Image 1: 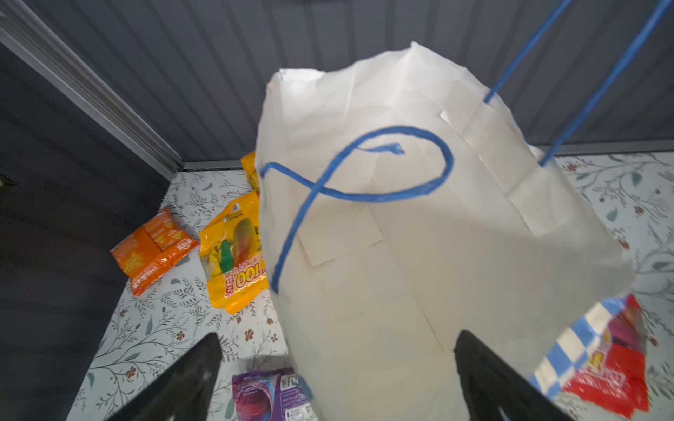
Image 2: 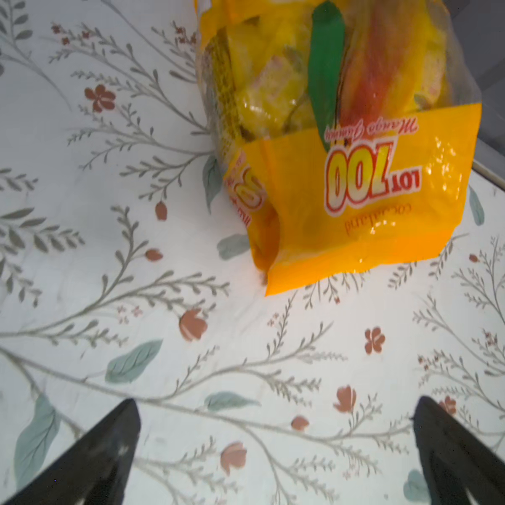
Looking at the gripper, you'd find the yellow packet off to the right in this shot.
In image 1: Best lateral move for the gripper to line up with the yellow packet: left.
